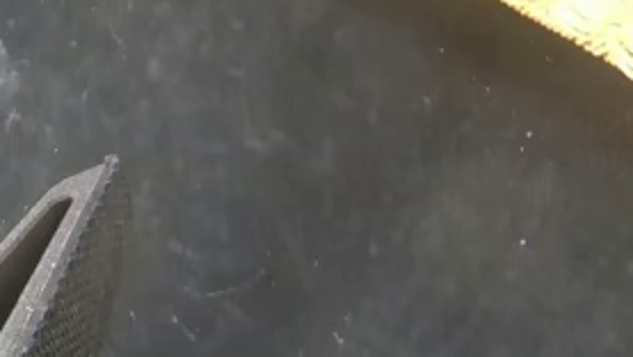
Prompt: Give me the range from the camera to the spot at (492, 1). Use inches.
Response: approximately 11.3 inches

Prompt: Please report the distance between the lens and the spot at (371, 97). Use inches.
Response: approximately 11.3 inches

Prompt: What's the 3D distance the spot at (14, 58) to the spot at (371, 97) in inches?
Response: approximately 5.9 inches

Prompt: What distance separates the spot at (545, 99) from the camera in inches?
Response: approximately 10.9 inches

Prompt: Any idea how far the spot at (545, 99) is from the spot at (492, 1) in inches?
Response: approximately 1.7 inches

Prompt: Does the spot at (14, 58) lie beyond 20 inches of the camera?
Response: no

Prompt: What depth would a depth sensor at the camera report for the spot at (209, 154) in inches?
Response: approximately 11.6 inches

